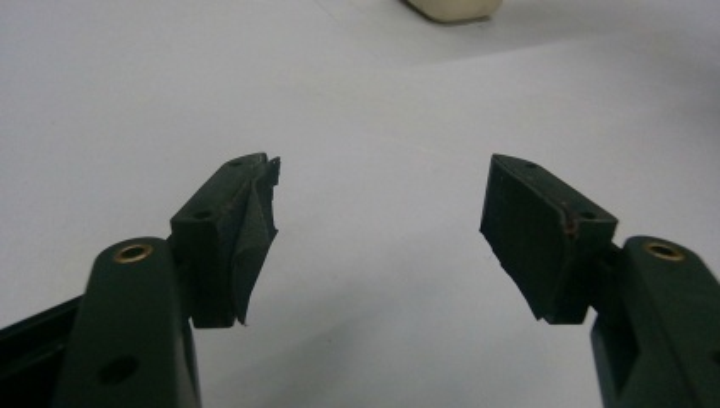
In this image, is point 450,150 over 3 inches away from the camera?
Yep
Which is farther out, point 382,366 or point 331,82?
Point 331,82
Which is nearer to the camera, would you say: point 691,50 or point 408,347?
Point 408,347
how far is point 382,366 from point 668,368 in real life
3.5 inches
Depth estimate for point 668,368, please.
2.0 inches
